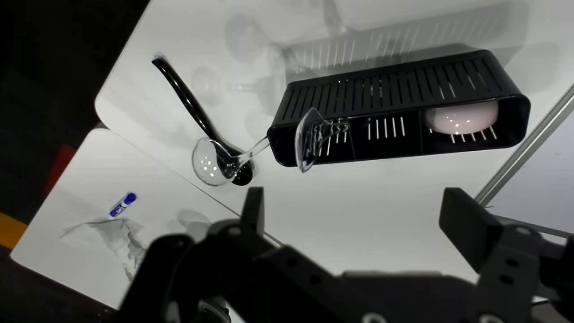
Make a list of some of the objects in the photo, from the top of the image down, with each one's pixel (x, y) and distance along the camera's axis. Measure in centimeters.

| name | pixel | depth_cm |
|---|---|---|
| black slotted plastic rack | [384, 107] | 34.2 |
| clear wine glass | [312, 131] | 32.5 |
| black spoon | [245, 175] | 57.9 |
| blue marker | [130, 197] | 72.5 |

